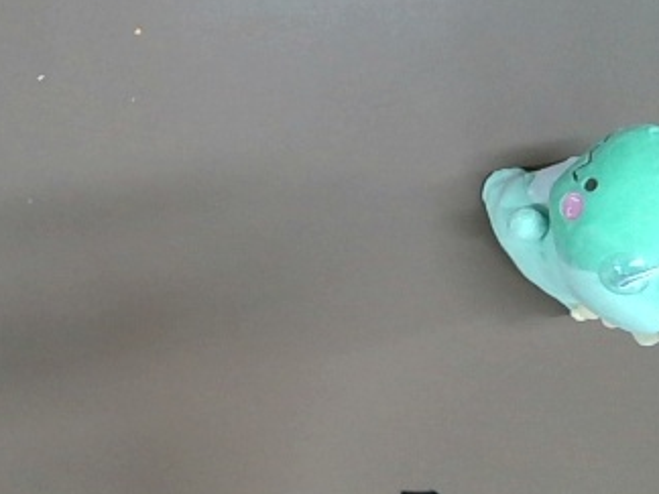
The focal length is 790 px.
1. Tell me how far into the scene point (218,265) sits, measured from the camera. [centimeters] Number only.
62.8
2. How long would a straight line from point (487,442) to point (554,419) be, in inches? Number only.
2.3
